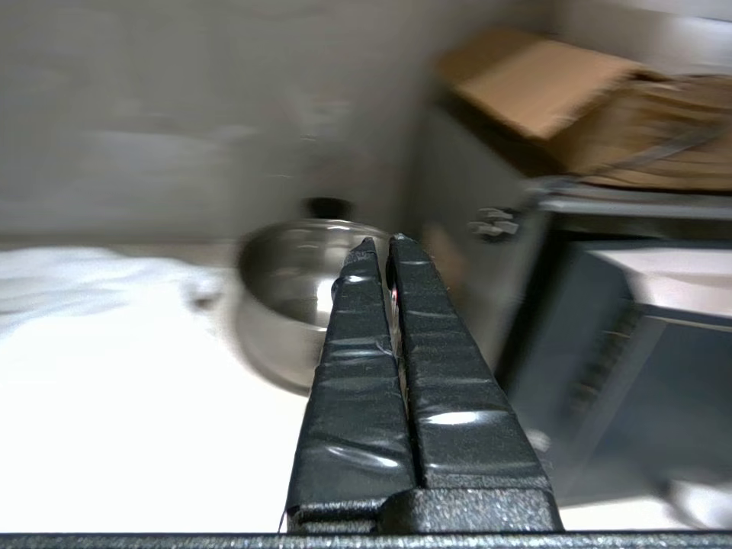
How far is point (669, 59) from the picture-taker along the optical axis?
0.423 m

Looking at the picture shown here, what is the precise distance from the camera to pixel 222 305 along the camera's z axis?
67.6cm

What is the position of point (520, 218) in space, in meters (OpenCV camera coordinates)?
(0.139, -0.050, 0.446)

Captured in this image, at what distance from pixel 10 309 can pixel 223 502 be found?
0.379 meters

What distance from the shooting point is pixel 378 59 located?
2.224 ft

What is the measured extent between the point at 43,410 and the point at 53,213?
334 millimetres

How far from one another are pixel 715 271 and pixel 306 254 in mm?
476

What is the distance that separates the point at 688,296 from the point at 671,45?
21.6 centimetres

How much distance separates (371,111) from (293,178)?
154 millimetres

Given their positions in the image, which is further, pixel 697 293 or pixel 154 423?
pixel 154 423

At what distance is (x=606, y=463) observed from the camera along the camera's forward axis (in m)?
0.478

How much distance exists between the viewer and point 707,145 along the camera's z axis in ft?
1.459

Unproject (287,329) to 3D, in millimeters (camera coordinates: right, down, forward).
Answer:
(-84, 58, 509)

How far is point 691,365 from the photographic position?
16.10 inches

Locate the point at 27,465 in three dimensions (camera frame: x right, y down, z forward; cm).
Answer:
(-30.9, 17.4, 43.0)

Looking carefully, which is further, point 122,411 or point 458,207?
point 458,207

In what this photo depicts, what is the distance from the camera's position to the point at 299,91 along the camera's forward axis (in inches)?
26.64

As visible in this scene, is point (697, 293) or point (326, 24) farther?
point (326, 24)

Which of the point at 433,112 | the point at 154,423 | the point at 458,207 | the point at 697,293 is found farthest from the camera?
the point at 433,112

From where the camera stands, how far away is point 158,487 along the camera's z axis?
0.435 m

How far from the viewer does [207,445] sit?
18.94 inches

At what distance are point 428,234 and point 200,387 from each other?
1.180ft

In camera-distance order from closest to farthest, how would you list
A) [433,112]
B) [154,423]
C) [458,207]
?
[154,423], [458,207], [433,112]
